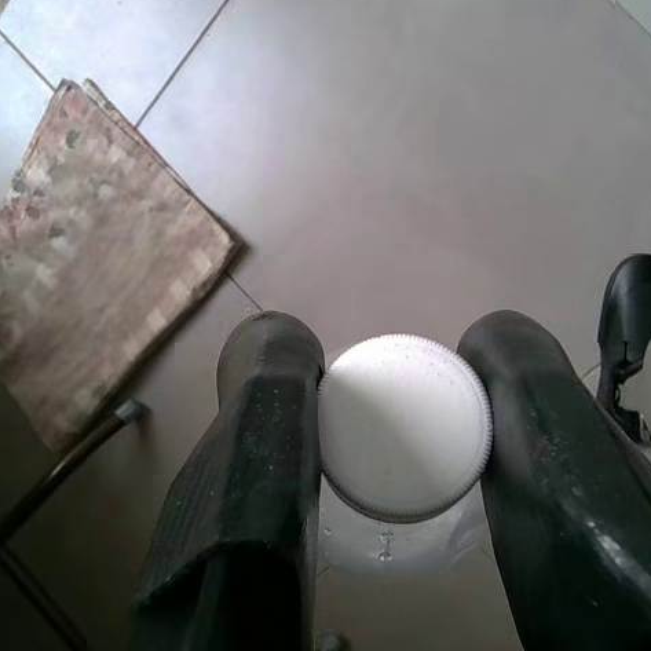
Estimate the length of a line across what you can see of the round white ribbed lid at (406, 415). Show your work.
True size ~ 2.9 cm
Endpoints: (406, 335), (406, 522)
Apparent size = 522 - 335 = 187 px
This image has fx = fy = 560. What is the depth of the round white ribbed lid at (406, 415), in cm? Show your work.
Distance = focal length * true size / apparent size = 560 * 2.9 / 187 = 8.7 cm
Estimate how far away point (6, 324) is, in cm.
79.6
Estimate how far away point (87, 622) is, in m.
0.88
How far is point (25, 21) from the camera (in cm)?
71.0
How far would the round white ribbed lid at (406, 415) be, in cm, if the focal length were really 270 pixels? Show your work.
Distance = focal length * true size / apparent size = 270 * 2.9 / 187 = 4.2 cm
